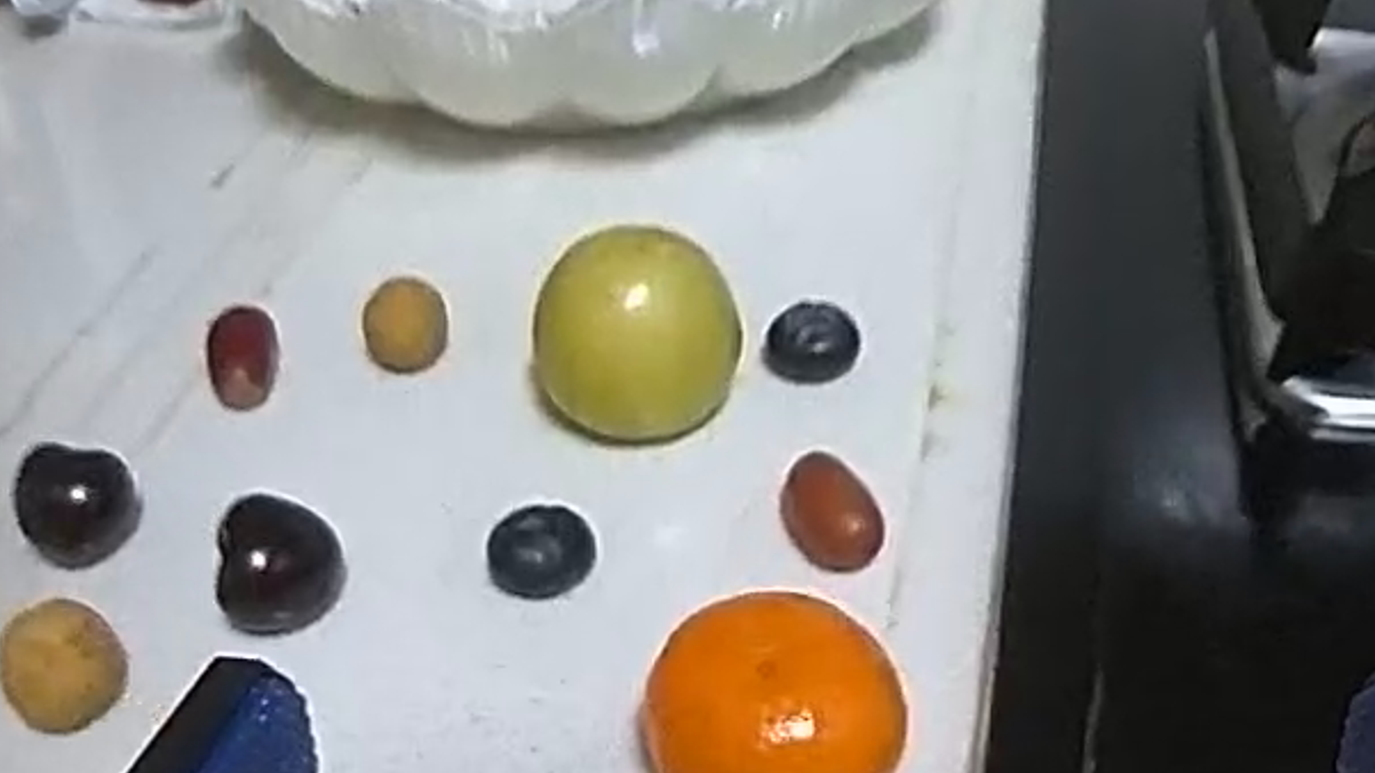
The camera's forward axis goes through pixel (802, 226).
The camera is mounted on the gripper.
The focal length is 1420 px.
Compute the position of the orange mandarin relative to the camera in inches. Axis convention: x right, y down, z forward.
-0.3, 2.9, 8.7
